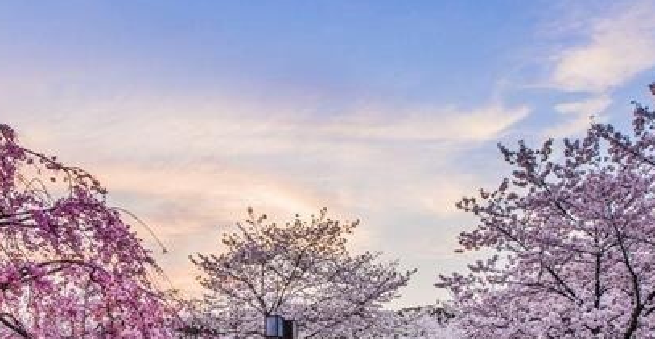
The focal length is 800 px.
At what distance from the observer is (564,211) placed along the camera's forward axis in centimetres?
1383

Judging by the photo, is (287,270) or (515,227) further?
(287,270)

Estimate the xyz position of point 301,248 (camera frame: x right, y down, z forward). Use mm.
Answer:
(-807, 2454, 24810)

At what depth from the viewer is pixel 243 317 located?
25.1m

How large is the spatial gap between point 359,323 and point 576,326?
40.3ft

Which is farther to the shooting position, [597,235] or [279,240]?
[279,240]

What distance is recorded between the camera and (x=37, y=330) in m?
6.57

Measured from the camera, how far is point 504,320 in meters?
16.3

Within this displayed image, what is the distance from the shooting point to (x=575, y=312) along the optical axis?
13.9m

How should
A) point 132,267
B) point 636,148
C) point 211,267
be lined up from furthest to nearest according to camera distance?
point 211,267 > point 636,148 > point 132,267

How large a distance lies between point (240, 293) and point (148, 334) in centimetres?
1834

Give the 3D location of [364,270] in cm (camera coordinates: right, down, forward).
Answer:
(119, 328, 2590)

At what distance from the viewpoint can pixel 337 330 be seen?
2508 centimetres

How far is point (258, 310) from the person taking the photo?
2493 cm

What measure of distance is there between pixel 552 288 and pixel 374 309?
36.8 ft

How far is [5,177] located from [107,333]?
1.76 meters

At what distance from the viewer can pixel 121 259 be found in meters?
6.97

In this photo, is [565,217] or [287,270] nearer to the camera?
[565,217]

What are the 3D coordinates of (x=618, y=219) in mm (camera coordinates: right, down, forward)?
(4729, 815, 13225)

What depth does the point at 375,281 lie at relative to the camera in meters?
25.6

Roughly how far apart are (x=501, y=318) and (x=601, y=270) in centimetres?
221

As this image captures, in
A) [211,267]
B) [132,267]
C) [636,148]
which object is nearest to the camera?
[132,267]

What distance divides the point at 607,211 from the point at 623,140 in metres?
1.18
